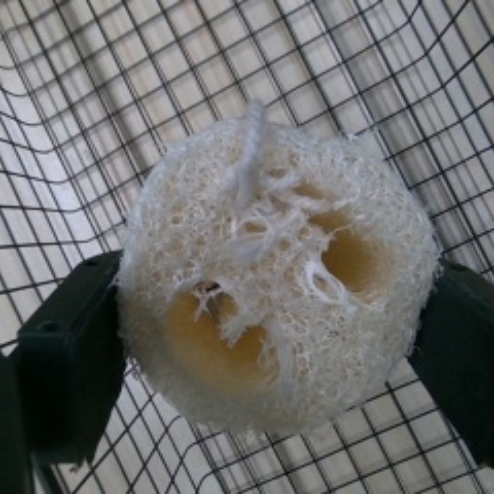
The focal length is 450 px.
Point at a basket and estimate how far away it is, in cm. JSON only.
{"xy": [31, 97], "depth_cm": 18.5}
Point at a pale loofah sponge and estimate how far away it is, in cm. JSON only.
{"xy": [276, 272], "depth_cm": 7.1}
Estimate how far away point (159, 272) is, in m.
0.070
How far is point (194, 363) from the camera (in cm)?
7.4
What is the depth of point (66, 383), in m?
0.066
